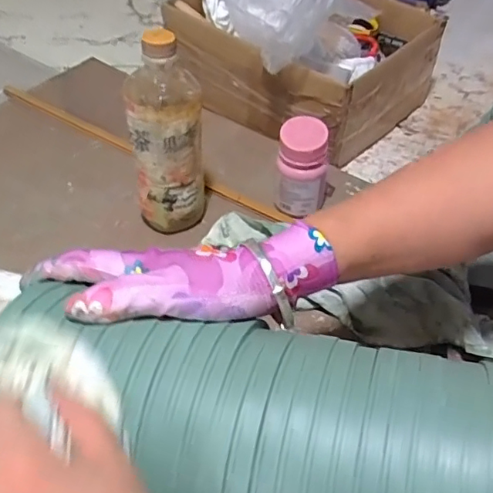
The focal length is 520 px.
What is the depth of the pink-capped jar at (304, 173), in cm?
58.4
